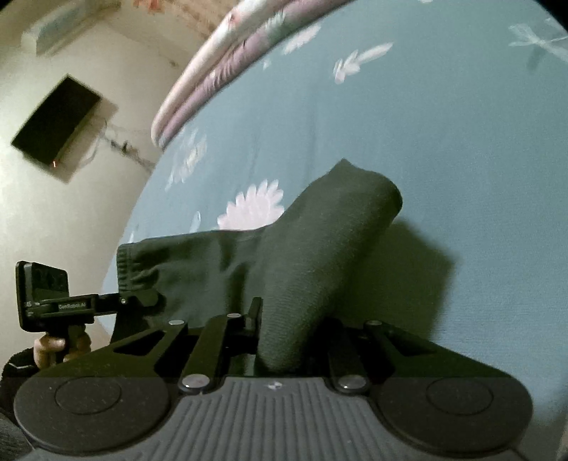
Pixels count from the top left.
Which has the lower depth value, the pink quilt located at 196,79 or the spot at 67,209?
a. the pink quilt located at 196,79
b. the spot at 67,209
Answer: a.
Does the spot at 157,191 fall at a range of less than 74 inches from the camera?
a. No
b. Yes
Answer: b.
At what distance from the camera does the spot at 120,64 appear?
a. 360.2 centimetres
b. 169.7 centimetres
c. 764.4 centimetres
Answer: b.
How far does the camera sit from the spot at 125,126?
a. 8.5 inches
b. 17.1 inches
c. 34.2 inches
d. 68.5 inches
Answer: d.
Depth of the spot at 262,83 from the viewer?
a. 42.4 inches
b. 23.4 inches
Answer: b.
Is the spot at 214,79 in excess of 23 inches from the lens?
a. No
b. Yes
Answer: b.
